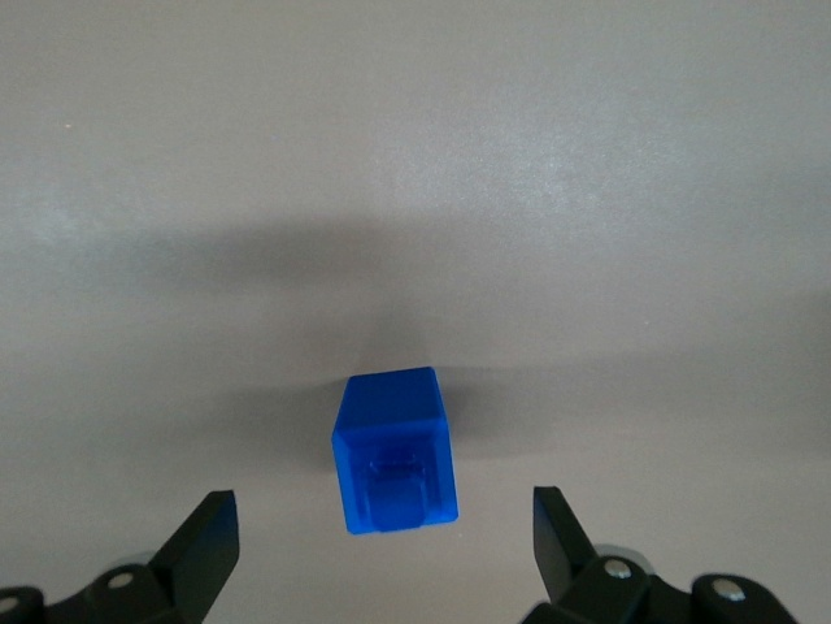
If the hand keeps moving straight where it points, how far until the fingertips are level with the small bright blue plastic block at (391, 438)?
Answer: 4 cm.
